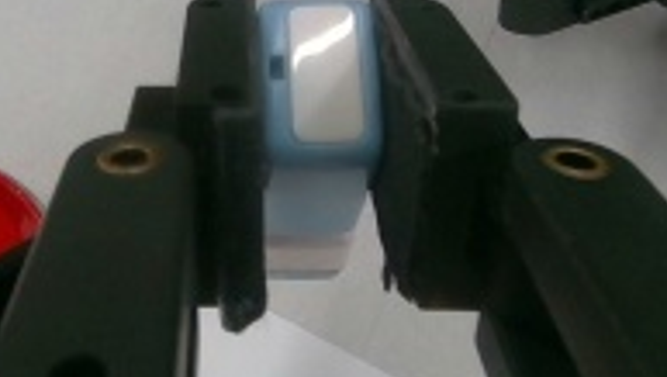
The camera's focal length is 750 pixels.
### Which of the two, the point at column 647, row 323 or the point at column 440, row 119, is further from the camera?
point at column 440, row 119

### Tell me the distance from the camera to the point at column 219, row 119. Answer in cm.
8.3

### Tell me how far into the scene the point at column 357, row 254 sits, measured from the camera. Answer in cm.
23.1

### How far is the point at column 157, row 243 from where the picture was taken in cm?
6.6

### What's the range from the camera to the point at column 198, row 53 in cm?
9.4

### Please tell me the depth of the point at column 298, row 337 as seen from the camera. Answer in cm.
21.1

